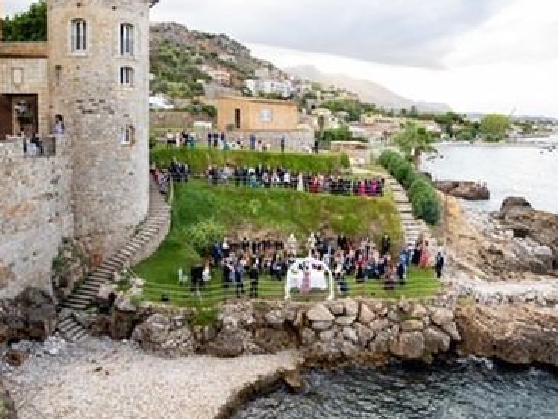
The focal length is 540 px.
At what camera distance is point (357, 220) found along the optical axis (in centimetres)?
2854

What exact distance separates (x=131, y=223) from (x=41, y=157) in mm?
4966

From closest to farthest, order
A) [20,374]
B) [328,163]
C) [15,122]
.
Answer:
[20,374]
[15,122]
[328,163]

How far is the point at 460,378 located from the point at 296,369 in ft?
19.6

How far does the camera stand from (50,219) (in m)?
22.7

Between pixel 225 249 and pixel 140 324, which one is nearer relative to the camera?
pixel 140 324

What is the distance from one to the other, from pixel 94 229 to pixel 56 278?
2599 millimetres

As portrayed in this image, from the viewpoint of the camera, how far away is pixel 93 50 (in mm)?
22877

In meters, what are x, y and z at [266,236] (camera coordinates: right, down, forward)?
(-0.63, 1.29, 28.07)

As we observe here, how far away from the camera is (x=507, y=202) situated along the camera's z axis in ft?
166

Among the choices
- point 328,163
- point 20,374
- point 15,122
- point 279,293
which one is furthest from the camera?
point 328,163

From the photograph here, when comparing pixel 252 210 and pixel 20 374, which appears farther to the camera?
pixel 252 210

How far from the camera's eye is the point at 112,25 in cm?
2296

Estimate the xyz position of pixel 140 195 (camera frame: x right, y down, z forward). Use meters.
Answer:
(-6.38, -0.73, 25.43)

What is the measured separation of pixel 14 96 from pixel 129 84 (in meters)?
6.05

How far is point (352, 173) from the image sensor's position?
107ft

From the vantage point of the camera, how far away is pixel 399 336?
70.0ft

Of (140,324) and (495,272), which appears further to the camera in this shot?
(495,272)

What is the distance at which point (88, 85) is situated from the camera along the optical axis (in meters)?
23.2

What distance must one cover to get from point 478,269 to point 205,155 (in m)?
16.2

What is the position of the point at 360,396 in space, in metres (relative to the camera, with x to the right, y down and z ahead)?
(2.75, 6.21, 18.85)

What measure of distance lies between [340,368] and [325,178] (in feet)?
44.0

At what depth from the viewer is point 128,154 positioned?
2435 cm
